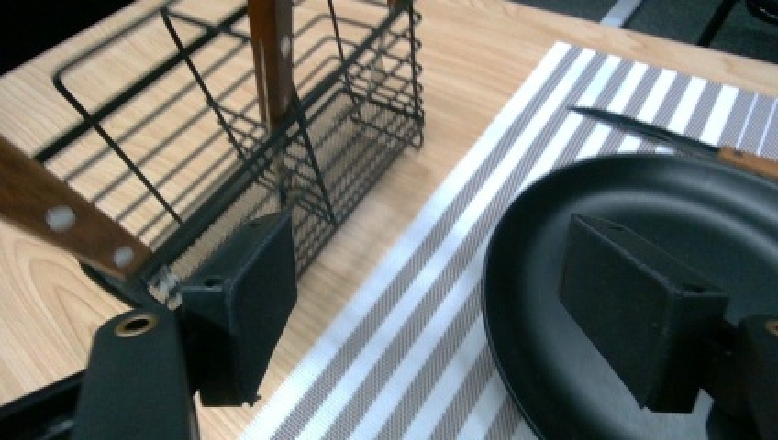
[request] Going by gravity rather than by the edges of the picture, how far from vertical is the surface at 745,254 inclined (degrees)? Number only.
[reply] 84
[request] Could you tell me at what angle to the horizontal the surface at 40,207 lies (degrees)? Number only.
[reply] 81
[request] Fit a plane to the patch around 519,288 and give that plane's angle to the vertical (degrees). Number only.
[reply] 65
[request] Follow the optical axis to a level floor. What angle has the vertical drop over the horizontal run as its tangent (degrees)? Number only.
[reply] 55
